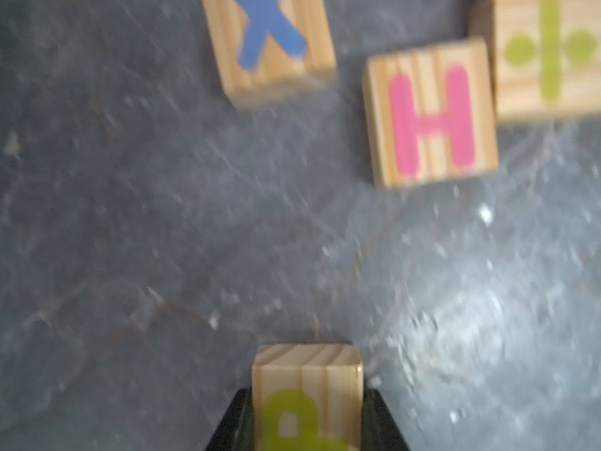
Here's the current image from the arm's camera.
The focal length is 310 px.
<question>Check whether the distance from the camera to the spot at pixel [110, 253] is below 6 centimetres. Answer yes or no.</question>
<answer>no</answer>
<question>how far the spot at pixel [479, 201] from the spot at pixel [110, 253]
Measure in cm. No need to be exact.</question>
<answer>I'd say 11 centimetres.</answer>
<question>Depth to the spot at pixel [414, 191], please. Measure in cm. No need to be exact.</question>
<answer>Somewhere near 9 centimetres.</answer>
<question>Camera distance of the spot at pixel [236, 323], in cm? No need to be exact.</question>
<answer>It's 10 centimetres away.</answer>
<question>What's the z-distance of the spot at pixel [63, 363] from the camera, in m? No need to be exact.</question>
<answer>It's 0.10 metres away.</answer>
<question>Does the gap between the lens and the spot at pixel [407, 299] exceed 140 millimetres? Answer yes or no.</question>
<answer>no</answer>
